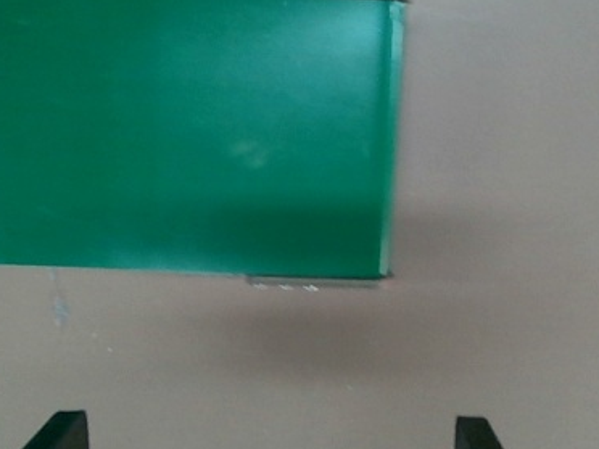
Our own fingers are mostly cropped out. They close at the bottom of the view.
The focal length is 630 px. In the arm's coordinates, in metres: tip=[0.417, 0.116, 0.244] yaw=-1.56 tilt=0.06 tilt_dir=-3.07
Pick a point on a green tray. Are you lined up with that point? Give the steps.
Green tray: at (190, 131)
Where the gripper would land: (293, 258)
Offset right in the image ≈ -0.053 m
Offset up in the image ≈ 0.070 m
Image right, in the arm's axes = (cos(yaw), sin(yaw)) = (cos(-1.56), sin(-1.56)) = (0.011, -1.000)
Image up, in the arm's axes = (-sin(yaw), cos(yaw)) = (1.000, 0.011)
Move = offset right × image right + offset up × image up = -0.053 × (0.011, -1.000) + 0.070 × (1.000, 0.011) = (0.069, 0.054) m
Goal = tip + move = (0.417, 0.116) + (0.069, 0.054) = (0.486, 0.170) m
Length of the move = √(0.069² + 0.054²) = 0.088 m
Lined up (within 0.02 m)? 0.088 ≥ 0.02, so no
